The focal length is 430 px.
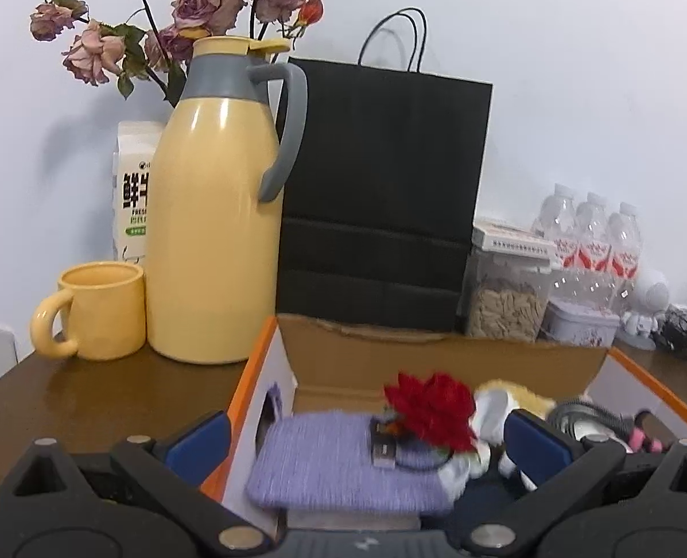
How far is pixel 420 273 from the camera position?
52.8cm

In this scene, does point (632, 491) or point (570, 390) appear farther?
point (570, 390)

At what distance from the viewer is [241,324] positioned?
40.9 centimetres

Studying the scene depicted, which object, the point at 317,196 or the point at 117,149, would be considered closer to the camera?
the point at 117,149

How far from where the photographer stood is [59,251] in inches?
25.68

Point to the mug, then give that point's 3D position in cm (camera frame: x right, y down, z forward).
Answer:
[96,312], at (-23.9, 2.8, 36.4)

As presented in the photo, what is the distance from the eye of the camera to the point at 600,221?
1.961ft

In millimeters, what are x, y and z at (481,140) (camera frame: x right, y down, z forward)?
(163, -169, 480)

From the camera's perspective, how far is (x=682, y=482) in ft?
0.219

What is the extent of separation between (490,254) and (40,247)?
0.758 metres

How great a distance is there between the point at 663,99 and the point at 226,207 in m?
0.736

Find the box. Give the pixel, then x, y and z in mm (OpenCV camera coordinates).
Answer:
(429, 360), at (75, 72, 367)

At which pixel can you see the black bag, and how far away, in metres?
(383,200), 0.515 metres

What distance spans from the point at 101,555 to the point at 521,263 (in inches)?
20.26

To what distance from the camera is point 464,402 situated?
24.0 centimetres

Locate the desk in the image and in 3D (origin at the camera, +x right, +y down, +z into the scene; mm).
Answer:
[84, 383], at (-241, 92, 336)

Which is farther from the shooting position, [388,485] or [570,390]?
[570,390]

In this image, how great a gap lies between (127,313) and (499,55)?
0.607 metres

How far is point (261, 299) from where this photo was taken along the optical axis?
0.423m

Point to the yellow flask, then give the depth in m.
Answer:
(216, 211), 0.370 m

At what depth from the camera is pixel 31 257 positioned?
656 mm

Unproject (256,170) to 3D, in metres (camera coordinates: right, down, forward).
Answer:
(-0.079, -0.098, 0.376)

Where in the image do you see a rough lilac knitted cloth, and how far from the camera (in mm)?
(337,458), 218 mm
